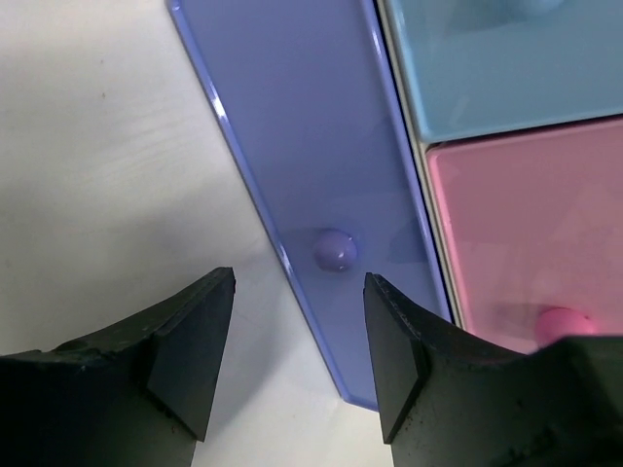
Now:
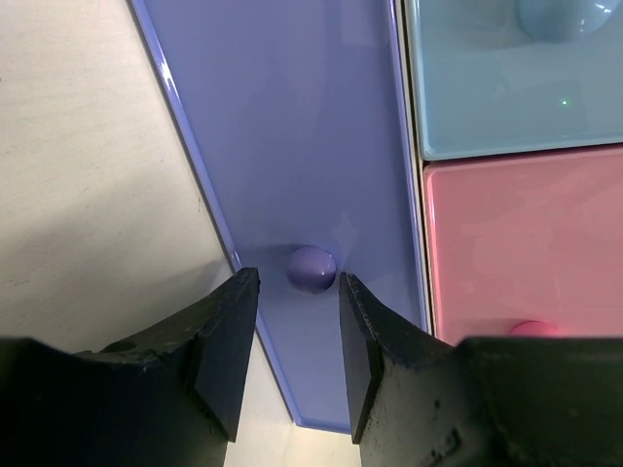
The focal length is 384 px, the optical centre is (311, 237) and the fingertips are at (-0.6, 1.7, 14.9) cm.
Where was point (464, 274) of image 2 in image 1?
[483, 258]
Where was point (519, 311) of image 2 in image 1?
[544, 296]
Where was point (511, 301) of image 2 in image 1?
[534, 285]
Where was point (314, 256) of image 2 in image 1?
[335, 239]
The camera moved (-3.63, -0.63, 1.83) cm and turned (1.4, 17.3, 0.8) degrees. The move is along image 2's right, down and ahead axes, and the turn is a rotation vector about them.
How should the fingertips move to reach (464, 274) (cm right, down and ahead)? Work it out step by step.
In image 1: (483, 258)
Lens distortion: small
With the camera's turn undone = (483, 258) rotated by (-1.4, -17.3, -0.8) degrees = (357, 264)
Disparity in x = 357 - 464 = -107 px
Pixels from centre = 357 - 311 = 46 px
Depth = (focal length · move right - pixels from centre · move ahead) / disparity = (384 · (-3.63) - 46 · 1.83) / (-107) = (-1393.92 - 84.18) / (-107) = -1478.1 / (-107) = 13.8 cm
Right of the camera = (x - centre x) · depth / focal length = (464 - 311) · 13.8 / 384 = 5.5 cm
Down from the camera = (y - centre y) · depth / focal length = (274 - 237) · 13.8 / 384 = 1.3 cm
Offset = (right, down, depth) - fingertips = (5.5, 1.3, 13.8) - (-0.6, 1.7, 14.9) = (6.1, -0.4, -1.1) cm
If I closed now, would that point be between the fingertips? no
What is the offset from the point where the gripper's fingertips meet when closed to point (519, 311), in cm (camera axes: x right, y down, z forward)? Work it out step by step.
In image 1: (544, 296)
Lens distortion: small
With the camera's turn undone = (544, 296) rotated by (-1.4, -17.3, -0.8) degrees = (408, 296)
Disparity in x = 408 - 519 = -111 px
Pixels from centre = 408 - 311 = 97 px
Depth = (focal length · move right - pixels from centre · move ahead) / disparity = (384 · (-3.63) - 97 · 1.83) / (-111) = (-1393.92 - 177.51) / (-111) = -1571.43 / (-111) = 14.2 cm
Right of the camera = (x - centre x) · depth / focal length = (519 - 311) · 14.2 / 384 = 7.7 cm
Down from the camera = (y - centre y) · depth / focal length = (311 - 237) · 14.2 / 384 = 2.7 cm
Offset = (right, down, depth) - fingertips = (7.7, 2.7, 14.2) - (-0.6, 1.7, 14.9) = (8.3, 1.0, -0.7) cm
If I closed now, would that point be between the fingertips? no
